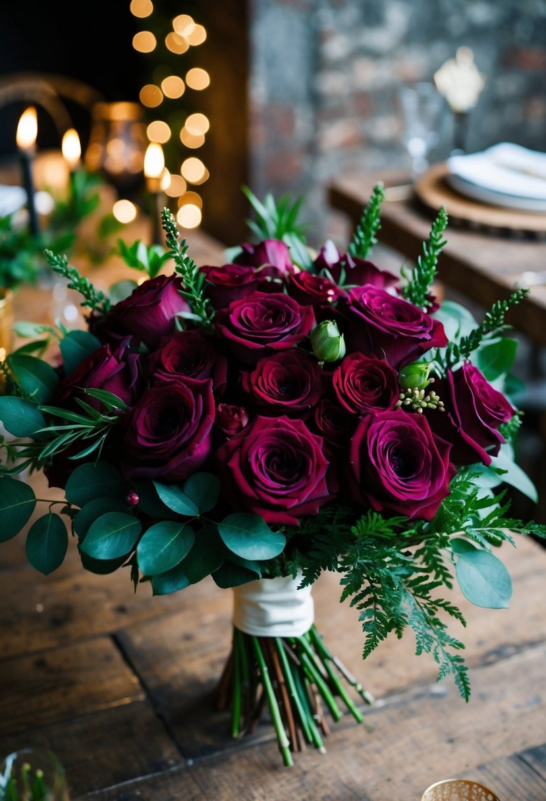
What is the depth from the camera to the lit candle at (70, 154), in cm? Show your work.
Edge pixels: (69, 128), (69, 175)
True size across the view: about 9.5 cm
Apparent size = 175 - 128 = 47 px
Focal length: about 810 px
Distance = focal length * true size / apparent size = 810 * 9.5 / 47 = 163.7 cm
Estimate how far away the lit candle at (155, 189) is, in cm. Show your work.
Edge pixels: (154, 142), (154, 244)
True size across the view: about 17.1 cm
Apparent size = 244 - 142 = 102 px
Distance = focal length * true size / apparent size = 810 * 17.1 / 102 = 135.8 cm
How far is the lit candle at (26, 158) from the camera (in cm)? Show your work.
Edge pixels: (28, 107), (31, 234)
True size across the view: about 22.6 cm
Apparent size = sqrt((31 - 28)^2 + (234 - 107)^2) = 127 px
Distance = focal length * true size / apparent size = 810 * 22.6 / 127 = 144.1 cm
